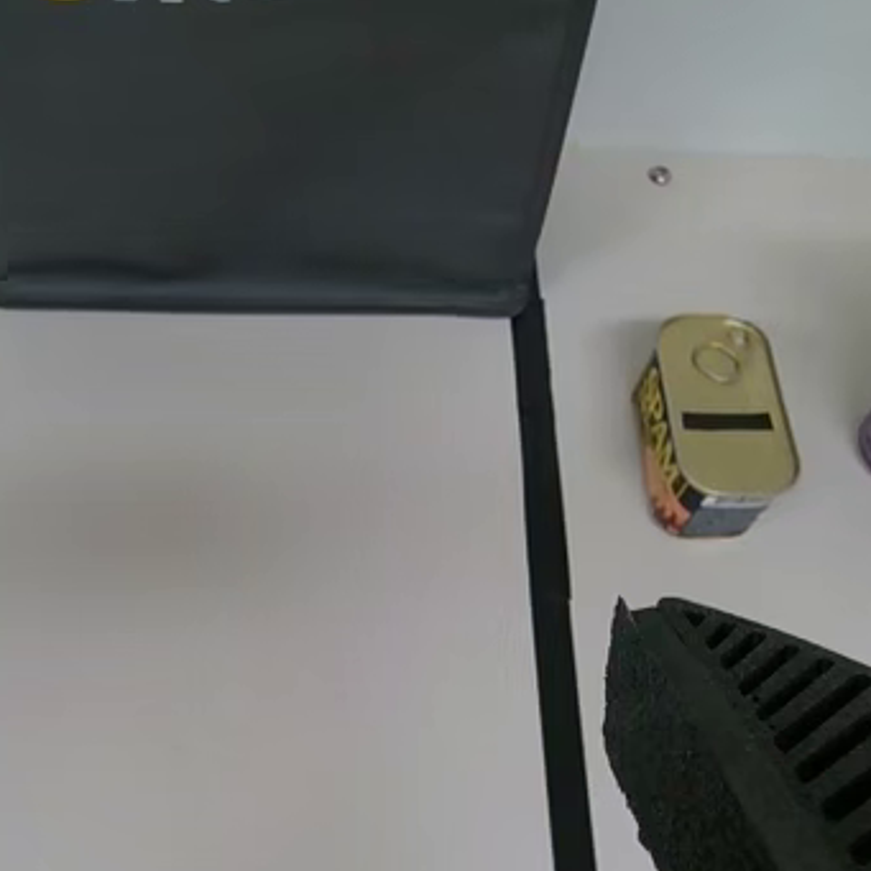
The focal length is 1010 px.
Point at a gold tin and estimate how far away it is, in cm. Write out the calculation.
Pixel: (719, 440)
Opposite edges: (691, 315), (735, 535)
Span in the image = sqrt((735 - 691)**2 + (535 - 315)**2) = 224 px
True span ~ 10.8 cm
Distance from the camera = focal length * true span / span in the image = 1010 * 10.8 / 224 = 48.7 cm
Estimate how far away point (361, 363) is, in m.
0.528
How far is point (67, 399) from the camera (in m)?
0.516
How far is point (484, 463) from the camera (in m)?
0.504
